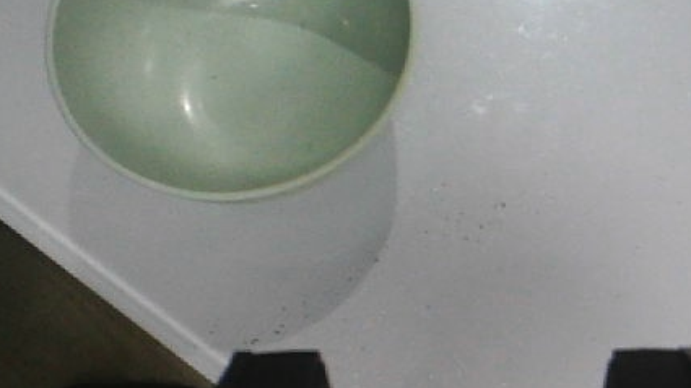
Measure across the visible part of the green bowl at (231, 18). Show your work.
Actual span ≈ 12.6 cm
Edges: (49, 35), (408, 35)
Span in pixels = 408 − 49 = 359 px
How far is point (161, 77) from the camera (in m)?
0.321
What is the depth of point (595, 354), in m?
0.321
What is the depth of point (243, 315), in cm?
32.2
